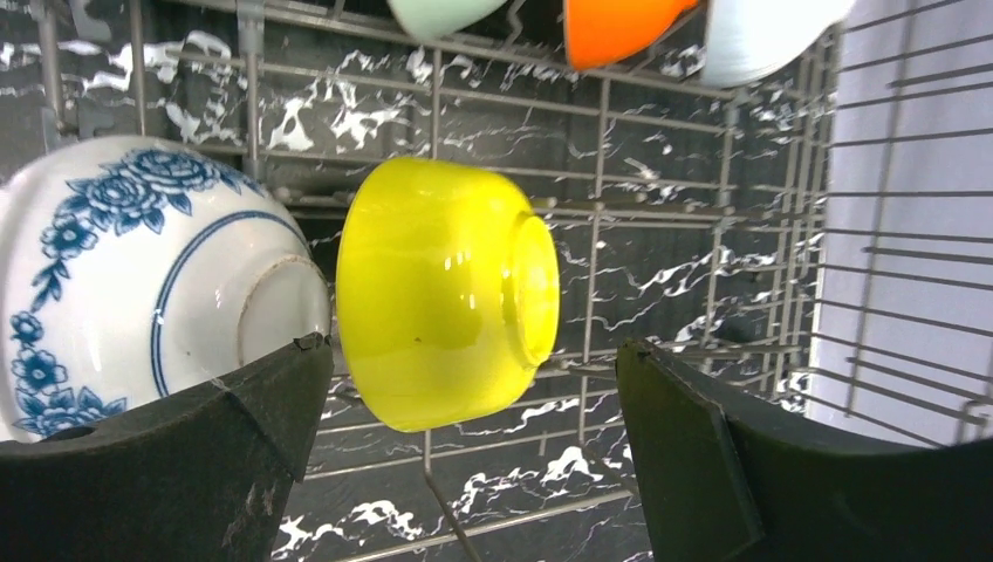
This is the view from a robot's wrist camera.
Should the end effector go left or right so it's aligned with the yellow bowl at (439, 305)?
left
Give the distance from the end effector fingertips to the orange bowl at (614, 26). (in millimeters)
about 171 millimetres
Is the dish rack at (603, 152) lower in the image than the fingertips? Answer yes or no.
no
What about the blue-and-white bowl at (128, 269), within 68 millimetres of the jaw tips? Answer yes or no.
no
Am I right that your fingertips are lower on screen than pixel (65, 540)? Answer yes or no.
no
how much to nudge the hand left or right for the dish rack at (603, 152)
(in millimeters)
86 millimetres right
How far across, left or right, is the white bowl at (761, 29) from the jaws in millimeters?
140 millimetres right
